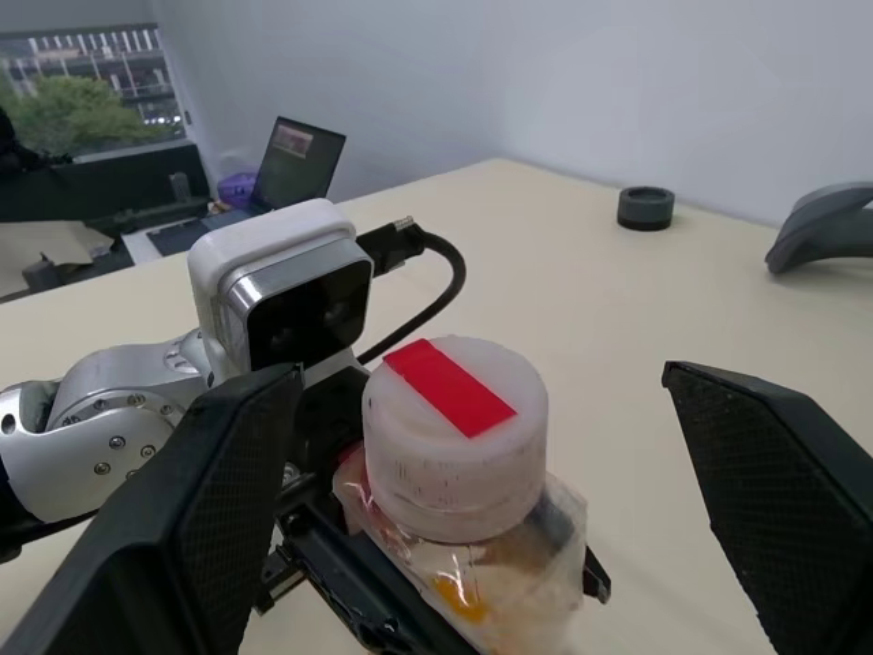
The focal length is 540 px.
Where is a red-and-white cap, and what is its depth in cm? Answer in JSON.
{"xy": [457, 410], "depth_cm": 10.4}
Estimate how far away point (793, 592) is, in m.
0.068
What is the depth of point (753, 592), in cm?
7.7
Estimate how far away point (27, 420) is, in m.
0.191
